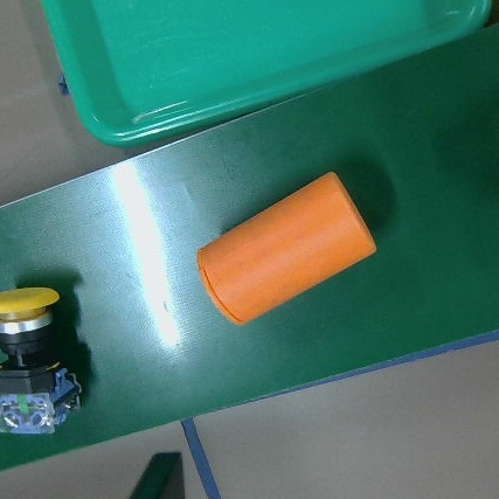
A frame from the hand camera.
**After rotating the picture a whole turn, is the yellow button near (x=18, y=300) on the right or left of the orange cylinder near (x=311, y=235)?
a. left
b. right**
a

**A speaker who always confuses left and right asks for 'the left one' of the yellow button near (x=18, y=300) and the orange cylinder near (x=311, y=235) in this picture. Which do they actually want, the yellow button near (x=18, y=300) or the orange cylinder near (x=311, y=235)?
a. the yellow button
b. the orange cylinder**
b

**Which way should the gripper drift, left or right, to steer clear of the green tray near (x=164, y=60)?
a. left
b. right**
b

